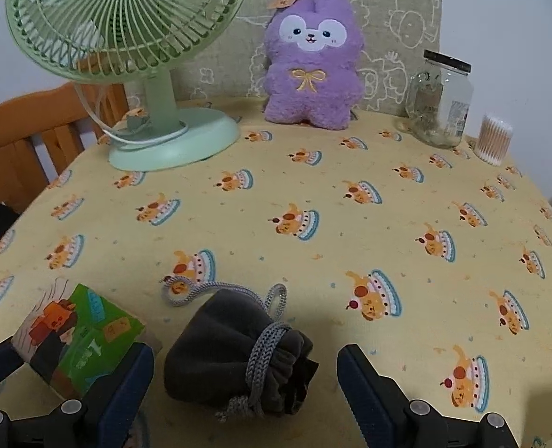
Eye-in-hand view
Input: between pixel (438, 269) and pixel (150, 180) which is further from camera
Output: Pixel (150, 180).
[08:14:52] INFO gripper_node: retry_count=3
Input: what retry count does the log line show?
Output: 3 retries
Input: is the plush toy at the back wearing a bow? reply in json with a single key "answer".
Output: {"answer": "yes"}
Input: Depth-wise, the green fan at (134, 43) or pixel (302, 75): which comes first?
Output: The green fan at (134, 43).
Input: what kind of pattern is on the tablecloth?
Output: it has a repeating print of little cartoon animals with small rainbows on a pale yellow background.
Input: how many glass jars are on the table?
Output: there is one glass jar.
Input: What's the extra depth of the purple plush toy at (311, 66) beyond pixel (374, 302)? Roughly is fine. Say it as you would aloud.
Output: Seven inches.
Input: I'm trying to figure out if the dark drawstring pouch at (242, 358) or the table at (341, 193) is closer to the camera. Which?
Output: The dark drawstring pouch.
